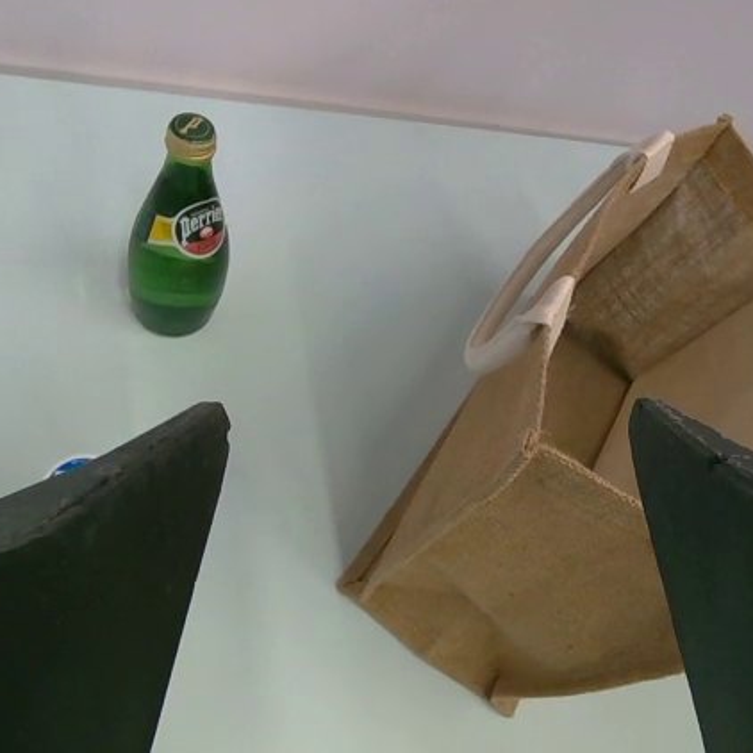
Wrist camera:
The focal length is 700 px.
The green bottle seen at <181, 245> is approximately 2.2 inches in width.
The green bottle seen at <181, 245> lies at roughly 17.2 inches from the camera.
The estimated depth of the bag seen at <711, 297> from the camera is 21.8 inches.
